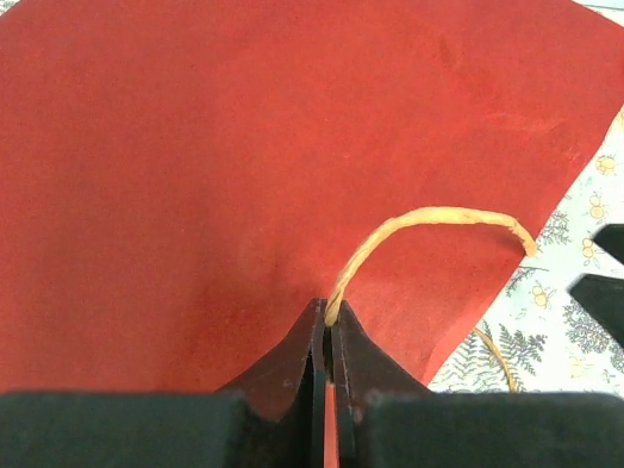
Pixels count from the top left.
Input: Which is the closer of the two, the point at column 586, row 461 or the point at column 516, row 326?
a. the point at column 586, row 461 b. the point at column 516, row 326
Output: a
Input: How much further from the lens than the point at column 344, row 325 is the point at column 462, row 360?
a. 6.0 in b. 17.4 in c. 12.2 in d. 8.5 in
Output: d
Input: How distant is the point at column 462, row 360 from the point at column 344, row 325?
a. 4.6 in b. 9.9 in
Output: b
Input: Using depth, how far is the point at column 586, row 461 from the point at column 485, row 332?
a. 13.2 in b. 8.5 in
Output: a
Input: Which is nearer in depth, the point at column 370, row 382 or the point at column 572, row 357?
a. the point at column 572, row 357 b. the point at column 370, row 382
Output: b
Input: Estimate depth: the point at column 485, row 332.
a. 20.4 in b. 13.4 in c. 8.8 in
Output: b
